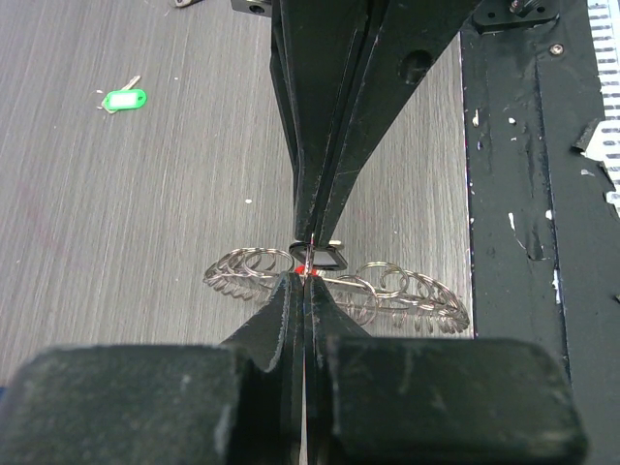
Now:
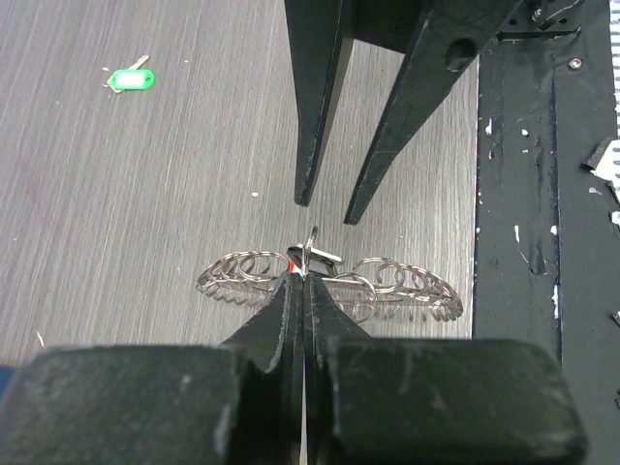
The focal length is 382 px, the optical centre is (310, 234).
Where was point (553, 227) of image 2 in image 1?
[548, 211]
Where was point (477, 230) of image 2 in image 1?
[471, 220]
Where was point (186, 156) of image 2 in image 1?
[180, 169]
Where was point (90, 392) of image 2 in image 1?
on the gripper
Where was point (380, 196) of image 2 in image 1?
[372, 193]
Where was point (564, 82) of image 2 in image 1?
[547, 69]
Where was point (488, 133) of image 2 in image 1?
[475, 124]
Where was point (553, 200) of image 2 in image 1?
[545, 184]
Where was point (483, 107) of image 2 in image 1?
[469, 99]
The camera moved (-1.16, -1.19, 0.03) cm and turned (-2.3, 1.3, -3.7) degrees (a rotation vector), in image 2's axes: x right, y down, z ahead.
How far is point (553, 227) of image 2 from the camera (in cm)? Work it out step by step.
Match in image 1: (548, 211)
Lens distortion: small
Without the rotation = (548, 211) rotated by (2.3, -1.3, 3.7) degrees = (538, 211)
Disparity in y = 211 - 227 = -16 px
Pixels from centre = 211 - 234 = -23 px
Depth = (focal length * move down - pixels from centre * move ahead) / disparity = (382 * (-1.19) - (-23) * 0.03) / (-16) = (-454.58 - (-0.69)) / (-16) = -453.89 / (-16) = 28.4 cm
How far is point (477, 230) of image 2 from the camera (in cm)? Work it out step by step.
Match in image 1: (471, 220)
Lens distortion: small
Without the rotation = (471, 220) rotated by (2.3, -1.3, 3.7) degrees = (462, 215)
Disparity in x = 462 - 477 = -15 px
Pixels from centre = 462 - 310 = 152 px
Depth = (focal length * move right - pixels from centre * move ahead) / disparity = (382 * (-1.16) - 152 * 0.03) / (-15) = (-443.12 - 4.56) / (-15) = -447.68 / (-15) = 29.8 cm
